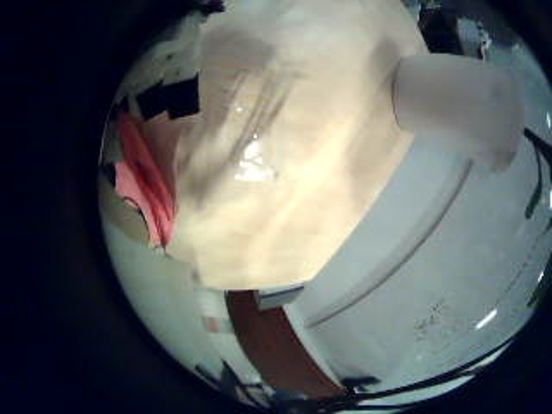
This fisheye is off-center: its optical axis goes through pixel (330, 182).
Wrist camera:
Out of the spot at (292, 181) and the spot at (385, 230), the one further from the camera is the spot at (385, 230).
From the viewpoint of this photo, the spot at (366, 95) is 16.3 cm away.
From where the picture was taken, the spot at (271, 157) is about 14.2 cm away.
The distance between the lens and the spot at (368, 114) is 18.2 cm.
